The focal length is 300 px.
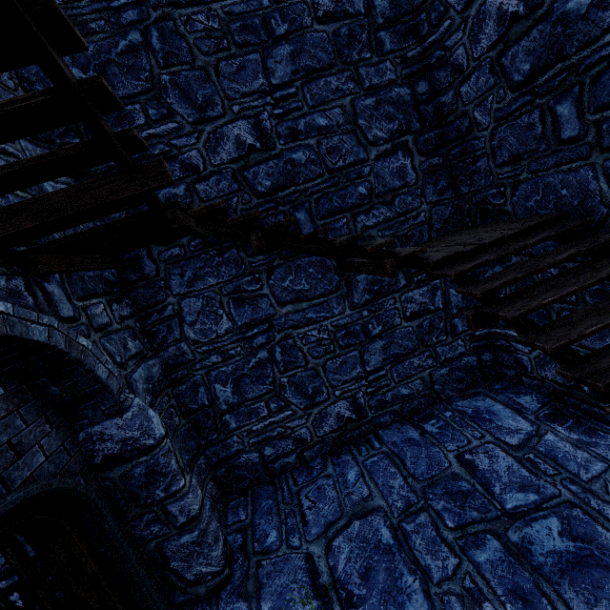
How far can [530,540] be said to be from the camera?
11.3 ft

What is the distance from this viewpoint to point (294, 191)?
199 inches

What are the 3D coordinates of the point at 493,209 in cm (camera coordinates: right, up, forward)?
(306, 156, 496)

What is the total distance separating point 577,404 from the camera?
4.82m

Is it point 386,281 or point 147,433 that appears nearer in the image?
point 147,433

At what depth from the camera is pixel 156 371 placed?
482 centimetres

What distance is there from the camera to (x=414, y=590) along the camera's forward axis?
3.37 m

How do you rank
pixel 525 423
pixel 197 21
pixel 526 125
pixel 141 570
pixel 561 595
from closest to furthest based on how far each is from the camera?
1. pixel 561 595
2. pixel 141 570
3. pixel 526 125
4. pixel 197 21
5. pixel 525 423

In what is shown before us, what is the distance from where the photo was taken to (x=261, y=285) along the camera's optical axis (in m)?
5.19

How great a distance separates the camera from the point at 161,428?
385 cm

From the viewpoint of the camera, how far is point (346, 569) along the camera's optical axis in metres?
3.82

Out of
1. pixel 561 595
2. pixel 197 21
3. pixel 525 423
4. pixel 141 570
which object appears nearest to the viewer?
pixel 561 595

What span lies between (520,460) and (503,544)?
52.2 inches

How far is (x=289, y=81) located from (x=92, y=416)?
17.7 feet

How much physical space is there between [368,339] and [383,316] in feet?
1.68

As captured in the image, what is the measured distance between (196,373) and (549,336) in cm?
480

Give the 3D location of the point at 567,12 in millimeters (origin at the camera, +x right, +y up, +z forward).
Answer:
(2721, 3027, 3160)

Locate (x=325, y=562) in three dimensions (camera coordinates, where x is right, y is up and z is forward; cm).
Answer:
(27, -336, 398)

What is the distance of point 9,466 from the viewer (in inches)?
102

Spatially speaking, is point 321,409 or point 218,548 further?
point 321,409

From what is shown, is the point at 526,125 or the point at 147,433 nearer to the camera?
the point at 147,433

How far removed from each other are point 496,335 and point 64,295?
6890 mm

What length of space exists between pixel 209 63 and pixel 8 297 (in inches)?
165
